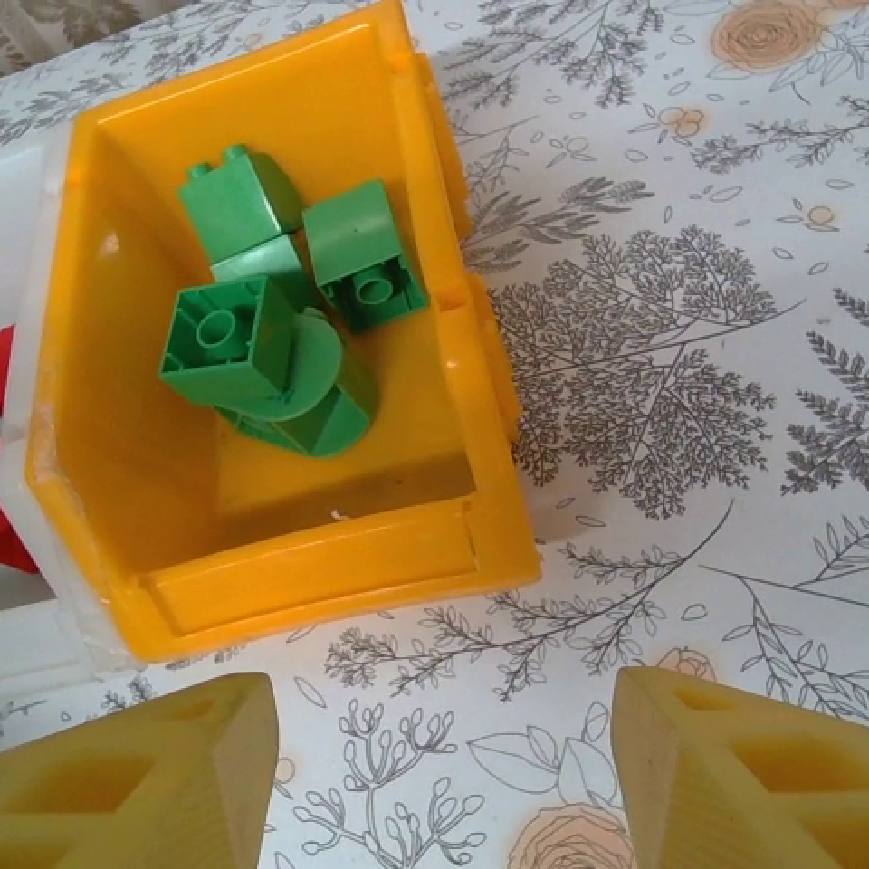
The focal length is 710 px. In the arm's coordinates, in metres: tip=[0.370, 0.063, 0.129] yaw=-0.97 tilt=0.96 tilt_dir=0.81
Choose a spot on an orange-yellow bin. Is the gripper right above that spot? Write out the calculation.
Orange-yellow bin: pixel (219, 534)
Going straight down, the gripper lands at: (564, 754)
Gap right in the picture ≈ -0.108 m
Gap up in the picture ≈ 0.072 m
Picture right, in the arm's axes = (cos(yaw), sin(yaw)) = (cos(-0.97), sin(-0.97)) = (0.565, -0.825)
Picture up, in the arm's axes = (-sin(yaw), cos(yaw)) = (0.825, 0.565)
Move = gap right × picture right + gap up × picture up = -0.108 × (0.565, -0.825) + 0.072 × (0.825, 0.565) = (-0.002, 0.130) m
New position = tip + move = (0.370, 0.063) + (-0.002, 0.130) = (0.368, 0.193) m
Length of the move = √((-0.002)² + 0.130²) = 0.130 m
Lined up (within 0.02 m)? 0.130 ≥ 0.02, so no
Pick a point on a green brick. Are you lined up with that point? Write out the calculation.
Green brick: pixel (364, 272)
Going straight down, the gripper lands at: (564, 754)
Gap right in the picture ≈ -0.048 m
Gap up in the picture ≈ 0.151 m
Picture right, in the arm's axes = (cos(yaw), sin(yaw)) = (cos(-0.97), sin(-0.97)) = (0.565, -0.825)
Picture up, in the arm's axes = (-sin(yaw), cos(yaw)) = (0.825, 0.565)
Move = gap right × picture right + gap up × picture up = -0.048 × (0.565, -0.825) + 0.151 × (0.825, 0.565) = (0.097, 0.125) m
New position = tip + move = (0.370, 0.063) + (0.097, 0.125) = (0.467, 0.188) m
Length of the move = √(0.097² + 0.125²) = 0.158 m
Lined up (within 0.02 m)? 0.158 ≥ 0.02, so no
